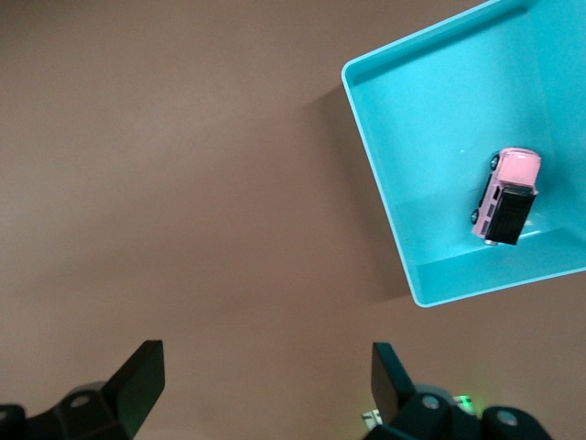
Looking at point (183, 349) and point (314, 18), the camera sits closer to point (314, 18).
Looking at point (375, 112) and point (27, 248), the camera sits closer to point (375, 112).
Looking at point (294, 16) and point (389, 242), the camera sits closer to point (294, 16).
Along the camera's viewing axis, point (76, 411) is 4 inches out.
